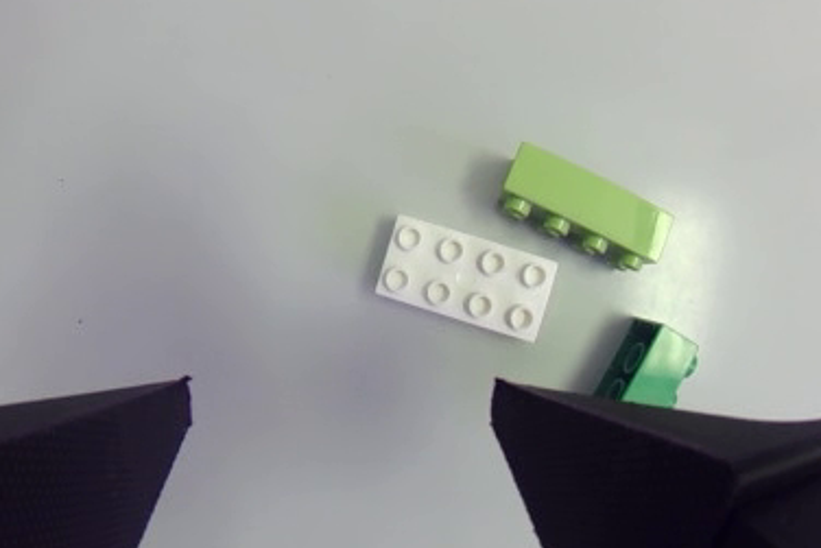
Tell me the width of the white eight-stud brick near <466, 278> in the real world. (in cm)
3 centimeters
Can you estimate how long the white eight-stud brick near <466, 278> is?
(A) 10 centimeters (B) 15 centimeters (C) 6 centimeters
(C)
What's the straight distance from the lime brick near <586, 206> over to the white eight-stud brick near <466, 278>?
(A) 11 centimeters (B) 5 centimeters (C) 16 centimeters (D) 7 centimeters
(B)
